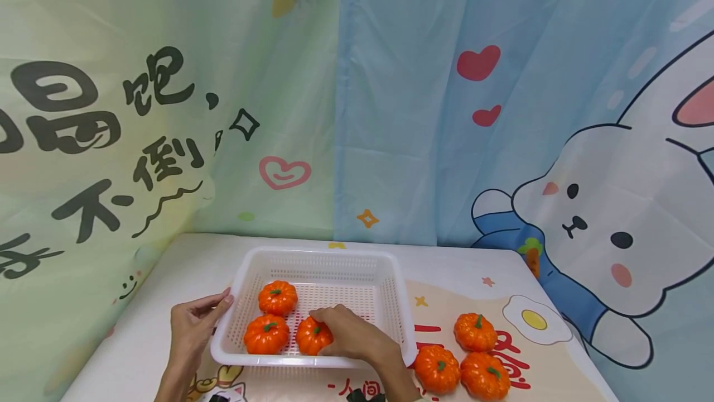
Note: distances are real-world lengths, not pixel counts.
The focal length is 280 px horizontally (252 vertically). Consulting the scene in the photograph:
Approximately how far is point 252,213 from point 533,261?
81.1cm

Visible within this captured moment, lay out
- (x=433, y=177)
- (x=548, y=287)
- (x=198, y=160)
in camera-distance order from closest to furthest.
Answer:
(x=198, y=160) < (x=433, y=177) < (x=548, y=287)

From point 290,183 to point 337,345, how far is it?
16.43 inches

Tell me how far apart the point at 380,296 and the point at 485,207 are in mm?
397

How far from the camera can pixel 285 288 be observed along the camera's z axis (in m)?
0.60

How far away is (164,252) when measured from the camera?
709 millimetres

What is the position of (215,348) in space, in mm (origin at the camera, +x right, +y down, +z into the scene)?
(-214, 266, 448)

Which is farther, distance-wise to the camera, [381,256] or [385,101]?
[381,256]

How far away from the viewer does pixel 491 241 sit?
84.3 centimetres

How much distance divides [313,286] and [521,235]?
1.995ft

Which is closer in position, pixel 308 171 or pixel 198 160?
pixel 198 160

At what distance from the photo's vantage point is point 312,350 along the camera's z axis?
0.51 meters

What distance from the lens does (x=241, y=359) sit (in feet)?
1.46

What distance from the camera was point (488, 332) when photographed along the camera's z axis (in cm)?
55.8

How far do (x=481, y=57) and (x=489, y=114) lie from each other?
0.13 metres

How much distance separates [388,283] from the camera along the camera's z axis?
62.5 centimetres

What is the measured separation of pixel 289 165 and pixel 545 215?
69.0 cm

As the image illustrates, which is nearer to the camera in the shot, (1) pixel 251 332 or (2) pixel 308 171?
(1) pixel 251 332

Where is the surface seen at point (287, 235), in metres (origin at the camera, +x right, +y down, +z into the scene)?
(-0.176, 0.112, 0.810)

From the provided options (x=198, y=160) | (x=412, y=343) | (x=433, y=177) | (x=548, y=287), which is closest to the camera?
(x=412, y=343)

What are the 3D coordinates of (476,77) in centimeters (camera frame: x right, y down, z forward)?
(24.2, -25.7, 51.6)

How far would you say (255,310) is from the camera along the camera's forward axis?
0.58m

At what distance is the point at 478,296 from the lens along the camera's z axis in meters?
0.69
